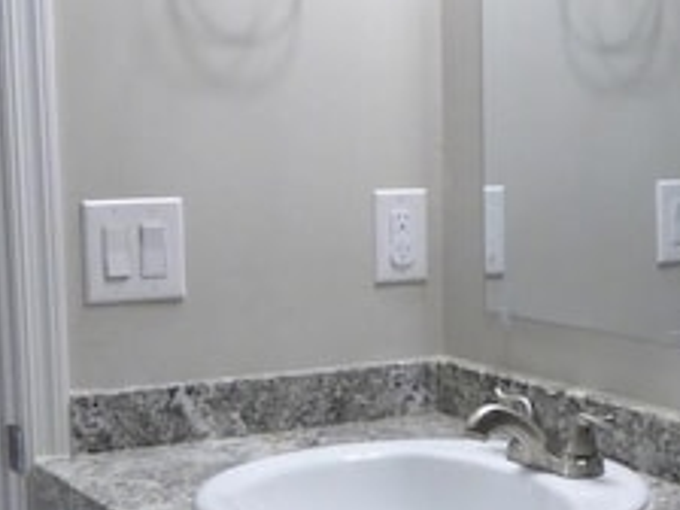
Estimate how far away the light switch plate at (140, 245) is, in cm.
172.8
